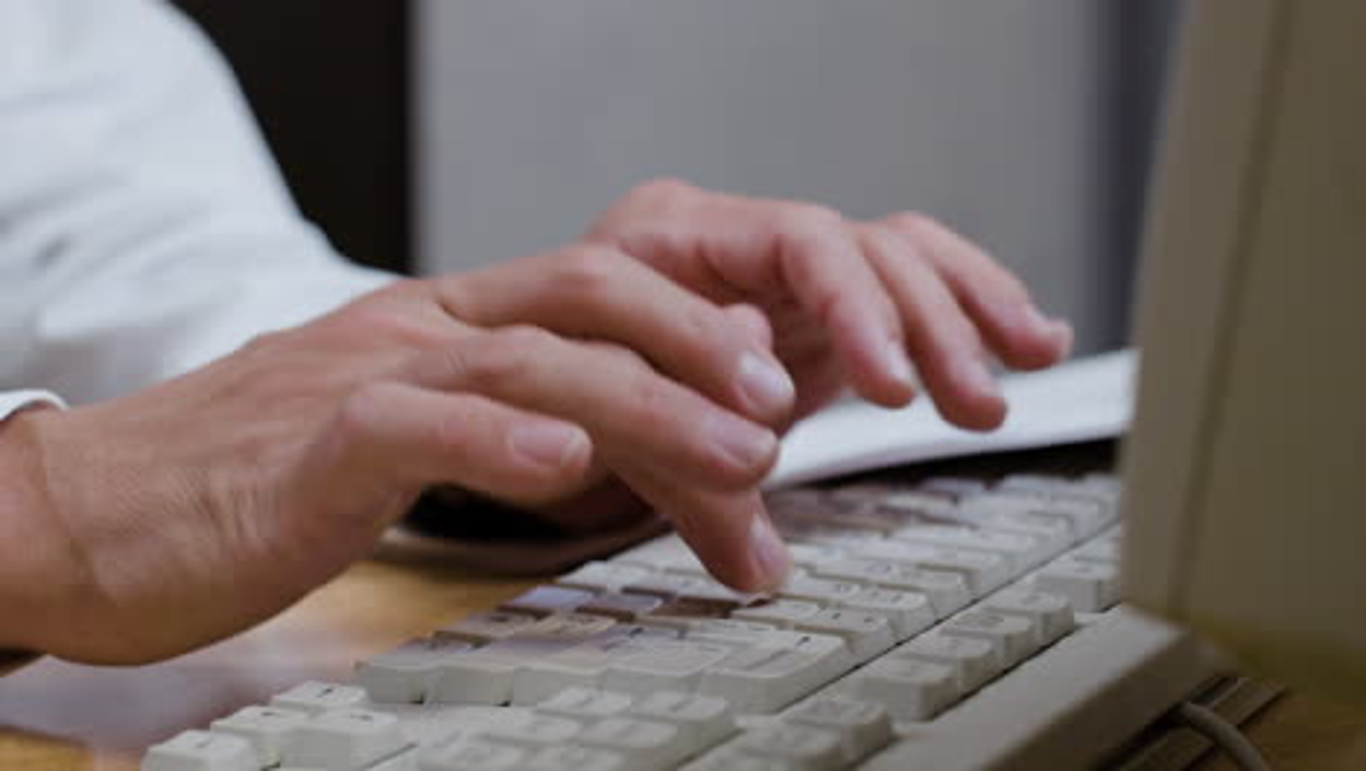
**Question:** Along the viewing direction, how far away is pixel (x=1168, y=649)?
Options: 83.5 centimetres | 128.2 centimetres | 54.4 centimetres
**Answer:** 54.4 centimetres

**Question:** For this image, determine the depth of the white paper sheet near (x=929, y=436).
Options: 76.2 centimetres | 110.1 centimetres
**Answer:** 76.2 centimetres

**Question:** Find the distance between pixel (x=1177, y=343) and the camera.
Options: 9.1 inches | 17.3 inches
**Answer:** 17.3 inches

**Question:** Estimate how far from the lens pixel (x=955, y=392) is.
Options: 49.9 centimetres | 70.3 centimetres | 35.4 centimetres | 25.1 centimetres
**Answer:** 70.3 centimetres

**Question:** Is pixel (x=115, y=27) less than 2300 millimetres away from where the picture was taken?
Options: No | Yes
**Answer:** Yes

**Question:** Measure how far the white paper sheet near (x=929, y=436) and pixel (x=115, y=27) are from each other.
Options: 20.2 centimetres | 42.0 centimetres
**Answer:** 42.0 centimetres

